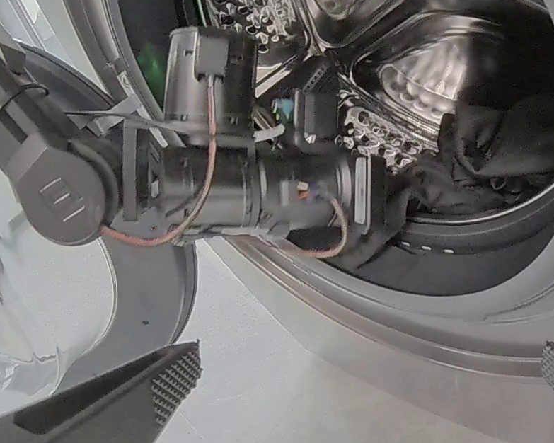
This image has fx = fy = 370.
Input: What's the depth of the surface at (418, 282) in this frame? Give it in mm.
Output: Approx. 245 millimetres.
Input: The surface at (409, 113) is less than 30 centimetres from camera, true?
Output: No.
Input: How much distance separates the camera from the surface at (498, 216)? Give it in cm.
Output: Approx. 22.5 centimetres.
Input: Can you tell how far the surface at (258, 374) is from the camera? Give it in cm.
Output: Approx. 68.3 centimetres.
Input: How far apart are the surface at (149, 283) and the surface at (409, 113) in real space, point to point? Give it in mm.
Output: Approx. 391 millimetres.
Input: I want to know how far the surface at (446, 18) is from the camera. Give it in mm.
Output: Approx. 335 millimetres.
